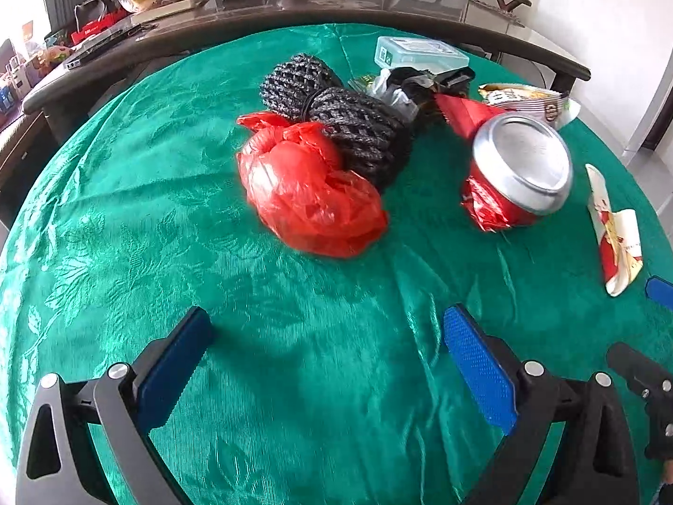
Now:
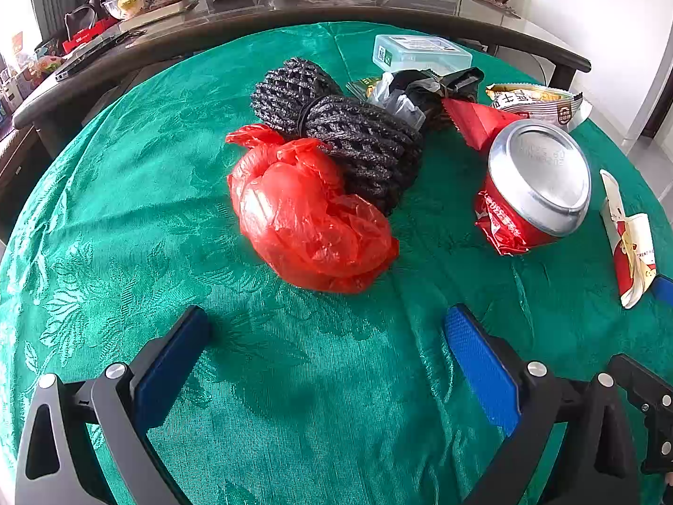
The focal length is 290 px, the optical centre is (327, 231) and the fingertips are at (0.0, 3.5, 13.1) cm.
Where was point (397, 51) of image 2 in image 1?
[397, 51]
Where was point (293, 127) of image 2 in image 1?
[298, 115]
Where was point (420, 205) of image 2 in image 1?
[412, 188]
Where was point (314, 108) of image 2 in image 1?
[317, 97]
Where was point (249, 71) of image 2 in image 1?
[257, 66]
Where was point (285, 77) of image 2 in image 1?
[292, 70]
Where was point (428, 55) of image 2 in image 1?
[426, 57]
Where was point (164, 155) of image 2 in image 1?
[176, 137]
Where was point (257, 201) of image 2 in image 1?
[264, 171]
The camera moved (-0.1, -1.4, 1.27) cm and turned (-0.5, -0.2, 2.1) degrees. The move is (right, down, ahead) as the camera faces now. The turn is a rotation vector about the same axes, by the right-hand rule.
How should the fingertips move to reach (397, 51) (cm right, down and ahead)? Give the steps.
In image 1: (397, 51)
Lens distortion: too large to triangulate
Depth by eye ≈ 21.5 cm
Right of the camera ≈ 6.2 cm
Down from the camera ≈ -16.0 cm
From the fingertips = (right, down, depth) - fingertips = (6.2, -16.0, 21.5) - (0.0, 3.5, 13.1) = (6.2, -19.5, 8.4) cm
Between the fingers? no
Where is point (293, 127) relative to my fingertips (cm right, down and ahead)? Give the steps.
In image 1: (298, 115)
Lens distortion: too large to triangulate
Depth by eye ≈ 14.5 cm
Right of the camera ≈ -1.8 cm
Down from the camera ≈ -5.5 cm
From the fingertips = (right, down, depth) - fingertips = (-1.8, -5.5, 14.5) - (0.0, 3.5, 13.1) = (-1.8, -9.0, 1.4) cm
Between the fingers? no
